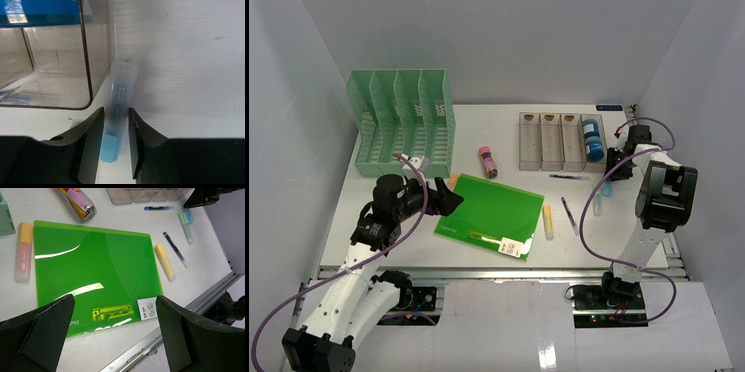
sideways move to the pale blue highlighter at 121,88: 0.6 centimetres to the right
